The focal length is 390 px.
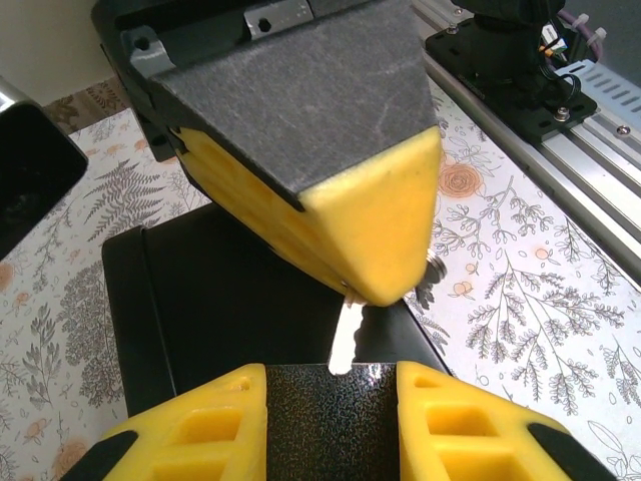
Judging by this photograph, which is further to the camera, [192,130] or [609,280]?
[609,280]

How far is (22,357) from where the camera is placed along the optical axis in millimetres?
363

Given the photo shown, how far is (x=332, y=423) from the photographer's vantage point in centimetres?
8.1

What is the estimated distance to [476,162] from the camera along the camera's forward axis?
362mm

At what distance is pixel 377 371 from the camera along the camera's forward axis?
86 millimetres

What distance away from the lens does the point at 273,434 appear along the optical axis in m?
0.08

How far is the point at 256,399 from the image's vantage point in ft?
0.24

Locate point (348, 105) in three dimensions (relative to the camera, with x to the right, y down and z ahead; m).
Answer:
(0.005, -0.027, 0.078)

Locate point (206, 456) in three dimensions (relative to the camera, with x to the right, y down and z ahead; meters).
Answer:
(-0.018, 0.032, 0.058)

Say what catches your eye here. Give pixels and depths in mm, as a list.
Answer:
- black box (200, 301): 129 mm
- padlock (331, 426): 81 mm

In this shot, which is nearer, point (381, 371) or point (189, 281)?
point (381, 371)

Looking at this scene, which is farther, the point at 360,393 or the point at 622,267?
the point at 622,267

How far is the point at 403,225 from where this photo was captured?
0.09 meters

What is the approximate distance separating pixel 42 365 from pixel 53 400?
4.0 centimetres

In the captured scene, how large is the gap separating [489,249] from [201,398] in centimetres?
28.8

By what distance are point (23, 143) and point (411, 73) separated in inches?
3.47

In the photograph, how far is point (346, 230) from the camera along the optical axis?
3.08 inches

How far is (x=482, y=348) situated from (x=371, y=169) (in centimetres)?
24.2
